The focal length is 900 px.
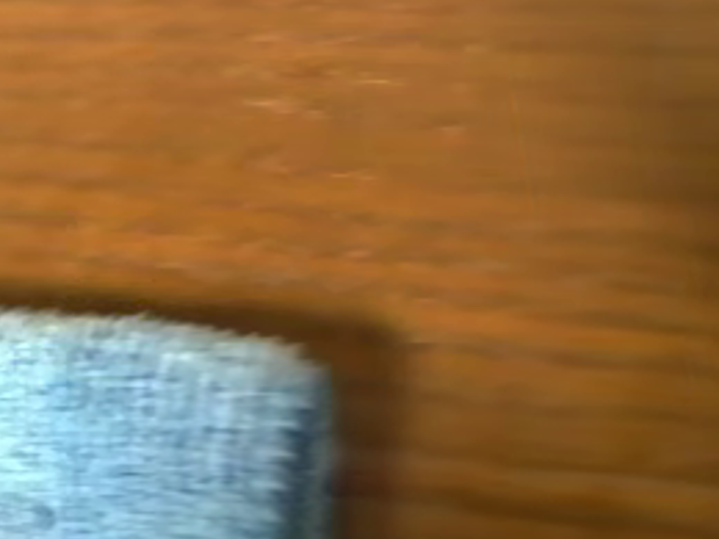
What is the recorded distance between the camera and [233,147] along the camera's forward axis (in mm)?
134

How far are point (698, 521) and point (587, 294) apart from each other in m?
0.032

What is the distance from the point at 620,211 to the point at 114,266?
71mm

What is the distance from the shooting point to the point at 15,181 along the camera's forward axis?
135 millimetres

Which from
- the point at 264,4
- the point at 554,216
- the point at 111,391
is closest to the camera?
the point at 111,391

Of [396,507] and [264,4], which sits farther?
[264,4]

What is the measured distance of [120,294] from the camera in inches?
4.94

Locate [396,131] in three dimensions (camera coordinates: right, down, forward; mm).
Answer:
(5, -20, 133)

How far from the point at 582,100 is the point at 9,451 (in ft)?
0.298

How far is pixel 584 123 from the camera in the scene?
130mm

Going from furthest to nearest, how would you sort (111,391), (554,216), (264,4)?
(264,4)
(554,216)
(111,391)

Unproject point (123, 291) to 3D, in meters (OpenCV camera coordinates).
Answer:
(-0.033, 0.003, 0.126)

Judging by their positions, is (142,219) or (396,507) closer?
(396,507)

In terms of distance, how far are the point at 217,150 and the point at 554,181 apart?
0.160 feet

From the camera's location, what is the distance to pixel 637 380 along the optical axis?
11.4 cm

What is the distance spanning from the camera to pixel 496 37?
0.138 metres

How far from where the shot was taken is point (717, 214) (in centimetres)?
12.3

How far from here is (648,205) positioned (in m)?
0.124

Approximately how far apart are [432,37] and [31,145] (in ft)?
0.207

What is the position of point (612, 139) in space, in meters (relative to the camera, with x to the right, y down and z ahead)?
(0.035, -0.018, 0.129)

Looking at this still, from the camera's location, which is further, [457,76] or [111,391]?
[457,76]

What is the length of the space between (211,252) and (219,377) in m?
0.029

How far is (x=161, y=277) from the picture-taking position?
126mm
